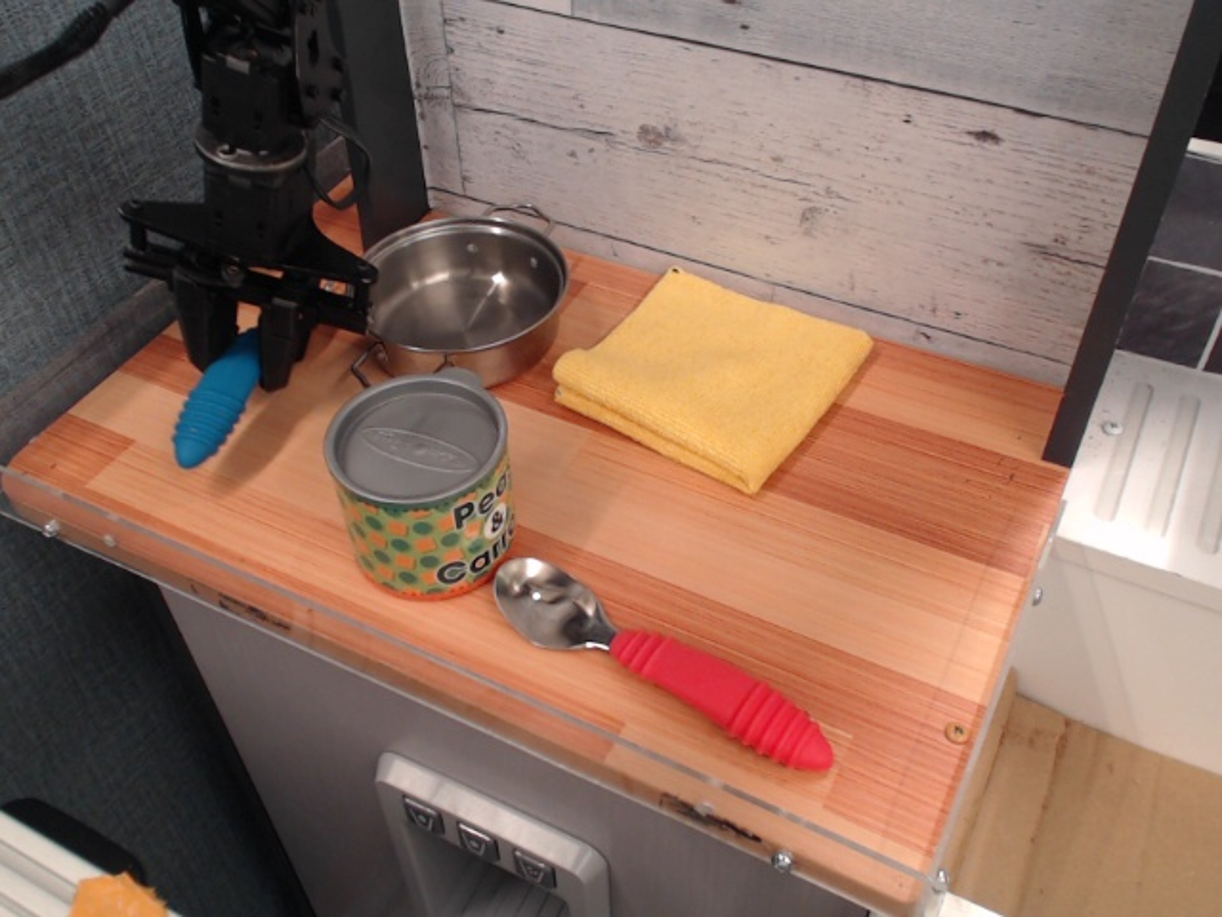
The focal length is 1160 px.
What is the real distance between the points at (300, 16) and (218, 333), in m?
0.159
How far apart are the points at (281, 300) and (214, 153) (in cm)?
6.6
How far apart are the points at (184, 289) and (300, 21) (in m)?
0.130
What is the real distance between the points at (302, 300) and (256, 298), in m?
0.023
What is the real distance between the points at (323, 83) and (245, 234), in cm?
6.6
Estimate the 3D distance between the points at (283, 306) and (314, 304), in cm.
1.3
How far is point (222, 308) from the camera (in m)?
0.493
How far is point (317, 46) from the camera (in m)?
0.410
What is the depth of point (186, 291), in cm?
46.6
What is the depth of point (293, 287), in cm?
46.8
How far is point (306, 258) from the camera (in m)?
0.462
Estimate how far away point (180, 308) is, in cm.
47.2
